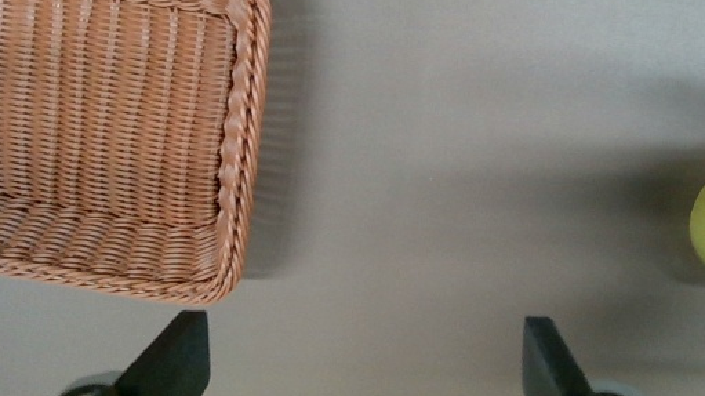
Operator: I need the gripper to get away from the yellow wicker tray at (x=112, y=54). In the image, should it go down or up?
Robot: down
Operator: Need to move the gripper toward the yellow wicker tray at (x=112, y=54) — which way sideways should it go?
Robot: left
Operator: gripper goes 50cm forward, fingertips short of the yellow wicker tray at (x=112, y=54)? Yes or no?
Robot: no
